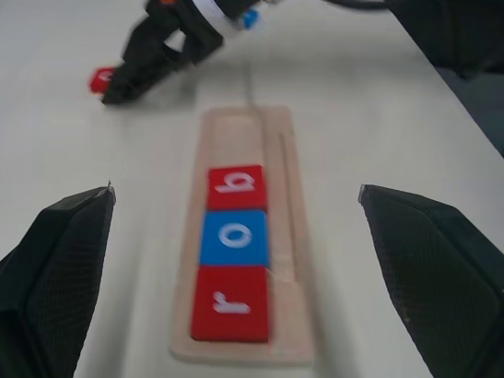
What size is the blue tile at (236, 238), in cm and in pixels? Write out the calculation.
Actual size ≈ 3.0 cm
Edge pixels: (202, 238), (267, 238)
Apparent size = 267 − 202 = 65 px
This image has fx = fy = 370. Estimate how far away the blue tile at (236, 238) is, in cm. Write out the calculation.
Depth = focal length × actual size / apparent size = 370 × 3.0 / 65 = 17.1 cm
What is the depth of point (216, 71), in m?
0.314
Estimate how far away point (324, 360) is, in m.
0.134
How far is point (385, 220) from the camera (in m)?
0.091
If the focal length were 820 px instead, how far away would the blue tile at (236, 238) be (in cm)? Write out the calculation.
Depth = focal length × actual size / apparent size = 820 × 3.0 / 65 = 37.8 cm
